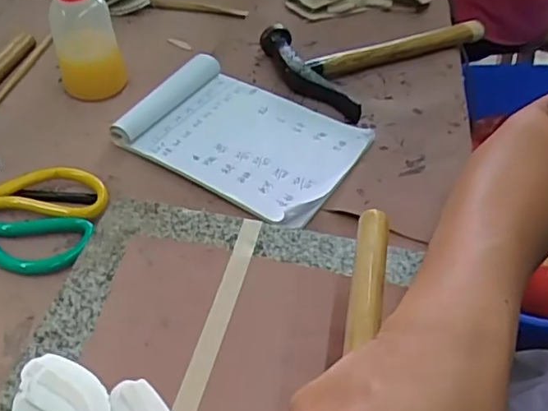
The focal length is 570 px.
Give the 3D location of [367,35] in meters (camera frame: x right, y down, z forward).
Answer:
(0.111, -0.203, 0.697)

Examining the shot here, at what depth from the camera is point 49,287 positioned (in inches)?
16.47

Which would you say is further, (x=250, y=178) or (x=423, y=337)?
(x=250, y=178)

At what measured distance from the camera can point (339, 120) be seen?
1.829 feet

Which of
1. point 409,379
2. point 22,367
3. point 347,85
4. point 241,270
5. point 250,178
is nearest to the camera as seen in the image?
point 409,379

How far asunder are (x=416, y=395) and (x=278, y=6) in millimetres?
595

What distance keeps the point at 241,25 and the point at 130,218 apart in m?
0.350

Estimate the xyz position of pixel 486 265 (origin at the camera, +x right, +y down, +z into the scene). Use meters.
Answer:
(0.097, 0.028, 0.268)

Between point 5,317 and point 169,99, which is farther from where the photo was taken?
point 169,99

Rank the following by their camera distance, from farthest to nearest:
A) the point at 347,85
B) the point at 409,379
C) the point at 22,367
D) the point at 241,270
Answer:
the point at 347,85 > the point at 241,270 > the point at 22,367 > the point at 409,379

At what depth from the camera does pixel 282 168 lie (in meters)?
0.508

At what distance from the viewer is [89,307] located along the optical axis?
1.262 ft

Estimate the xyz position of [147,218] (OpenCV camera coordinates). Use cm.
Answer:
(-9.9, 1.0, 44.3)

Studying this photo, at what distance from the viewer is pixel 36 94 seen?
1.976 feet

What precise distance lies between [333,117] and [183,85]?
0.493 feet

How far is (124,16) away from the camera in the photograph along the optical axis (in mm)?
707

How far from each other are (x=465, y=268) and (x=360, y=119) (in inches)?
12.24

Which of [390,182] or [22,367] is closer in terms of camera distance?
[22,367]

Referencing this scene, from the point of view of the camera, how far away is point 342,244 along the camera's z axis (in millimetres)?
428

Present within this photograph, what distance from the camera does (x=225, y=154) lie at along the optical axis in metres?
0.514

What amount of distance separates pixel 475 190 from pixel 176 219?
0.220 m

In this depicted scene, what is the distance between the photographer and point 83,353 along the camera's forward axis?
36.1 cm

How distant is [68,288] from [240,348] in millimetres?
131
